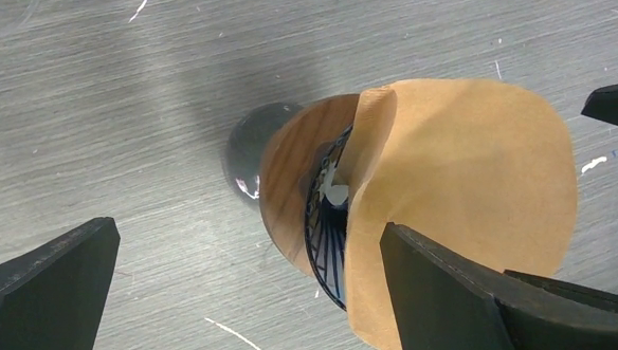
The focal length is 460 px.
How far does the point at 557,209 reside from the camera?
7.07 inches

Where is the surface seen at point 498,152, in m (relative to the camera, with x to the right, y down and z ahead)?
(0.069, -0.008, 0.178)

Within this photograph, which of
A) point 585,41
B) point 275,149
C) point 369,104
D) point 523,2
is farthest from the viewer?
point 585,41

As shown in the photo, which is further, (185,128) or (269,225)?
(185,128)

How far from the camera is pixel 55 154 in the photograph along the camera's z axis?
31.0 cm

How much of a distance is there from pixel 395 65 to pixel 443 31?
0.178 feet

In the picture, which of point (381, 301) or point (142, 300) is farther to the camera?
point (142, 300)

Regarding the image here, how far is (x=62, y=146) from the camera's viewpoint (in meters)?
0.311

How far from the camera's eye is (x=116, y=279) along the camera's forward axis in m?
0.338

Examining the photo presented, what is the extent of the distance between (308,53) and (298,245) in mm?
189

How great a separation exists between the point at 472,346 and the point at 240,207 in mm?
286

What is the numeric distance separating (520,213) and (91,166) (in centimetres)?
27.6

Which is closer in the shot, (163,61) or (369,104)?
(369,104)

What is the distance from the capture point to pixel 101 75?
31.3 centimetres

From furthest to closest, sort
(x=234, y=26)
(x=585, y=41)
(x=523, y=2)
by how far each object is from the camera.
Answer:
(x=585, y=41) → (x=523, y=2) → (x=234, y=26)

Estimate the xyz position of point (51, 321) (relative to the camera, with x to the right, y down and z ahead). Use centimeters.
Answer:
(-5.8, 3.3, 9.6)

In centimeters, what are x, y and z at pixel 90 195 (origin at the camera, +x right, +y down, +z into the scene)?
(-16.2, 1.5, 32.2)

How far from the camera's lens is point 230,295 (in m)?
0.373

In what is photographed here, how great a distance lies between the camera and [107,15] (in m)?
0.309

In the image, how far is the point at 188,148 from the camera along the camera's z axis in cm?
34.4

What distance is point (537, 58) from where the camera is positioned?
445 millimetres

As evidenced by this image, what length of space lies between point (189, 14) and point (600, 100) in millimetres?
259

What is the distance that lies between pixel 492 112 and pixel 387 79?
233 mm
